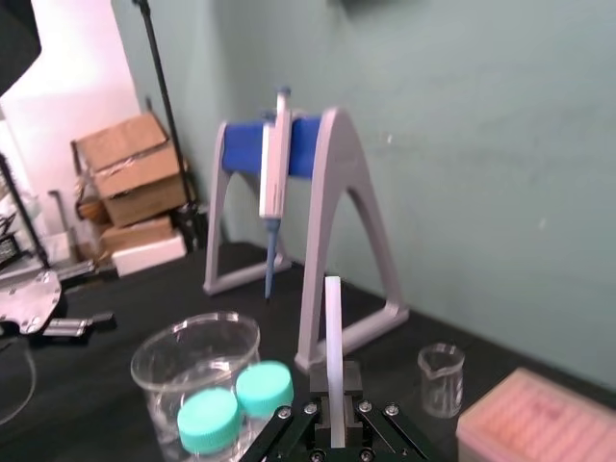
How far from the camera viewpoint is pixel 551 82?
0.531 m

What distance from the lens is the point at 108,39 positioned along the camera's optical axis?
7.609 feet

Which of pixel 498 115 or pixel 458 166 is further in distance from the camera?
pixel 458 166

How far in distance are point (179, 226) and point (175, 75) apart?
0.717 m

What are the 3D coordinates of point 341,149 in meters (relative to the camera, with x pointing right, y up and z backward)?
(0.030, 0.089, -0.385)

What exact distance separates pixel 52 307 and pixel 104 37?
2.537 m

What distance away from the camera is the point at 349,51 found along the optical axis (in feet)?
2.709

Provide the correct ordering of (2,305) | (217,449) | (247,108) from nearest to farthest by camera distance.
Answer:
(217,449) → (2,305) → (247,108)

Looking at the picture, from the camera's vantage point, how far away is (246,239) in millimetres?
1657

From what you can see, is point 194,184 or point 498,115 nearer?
point 498,115

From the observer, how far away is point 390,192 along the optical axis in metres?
0.854

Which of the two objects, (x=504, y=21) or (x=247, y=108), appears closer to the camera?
(x=504, y=21)

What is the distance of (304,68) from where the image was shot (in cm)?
97.2

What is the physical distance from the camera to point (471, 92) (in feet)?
2.077

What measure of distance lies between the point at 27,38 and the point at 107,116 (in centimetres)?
150.5

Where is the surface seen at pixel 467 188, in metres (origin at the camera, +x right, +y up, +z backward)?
(0.285, 0.090, -0.693)

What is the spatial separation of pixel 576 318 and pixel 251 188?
570mm

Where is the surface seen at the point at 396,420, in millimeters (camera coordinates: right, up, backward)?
(31, -68, -140)

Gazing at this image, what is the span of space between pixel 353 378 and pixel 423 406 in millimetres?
238

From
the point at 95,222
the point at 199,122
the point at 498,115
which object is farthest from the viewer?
the point at 95,222

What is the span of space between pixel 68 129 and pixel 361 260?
7.364ft

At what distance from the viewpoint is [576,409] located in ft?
0.866

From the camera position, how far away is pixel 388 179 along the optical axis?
84.6 cm
